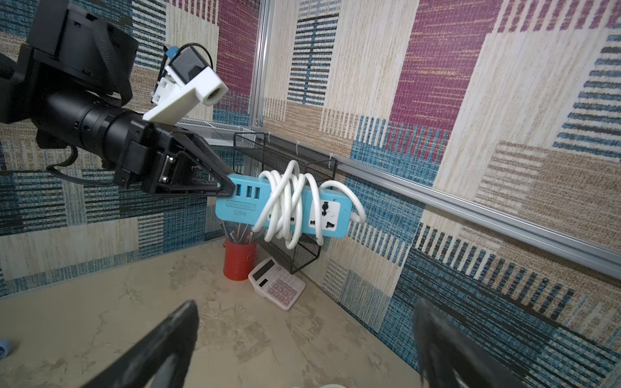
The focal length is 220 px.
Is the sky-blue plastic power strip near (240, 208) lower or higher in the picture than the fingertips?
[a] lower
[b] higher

[b]

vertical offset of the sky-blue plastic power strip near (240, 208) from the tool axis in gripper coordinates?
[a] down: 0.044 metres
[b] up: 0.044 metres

[a]

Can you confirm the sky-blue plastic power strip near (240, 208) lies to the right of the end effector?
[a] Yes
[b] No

[b]

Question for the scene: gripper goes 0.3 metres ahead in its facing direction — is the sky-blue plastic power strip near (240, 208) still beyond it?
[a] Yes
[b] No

[b]

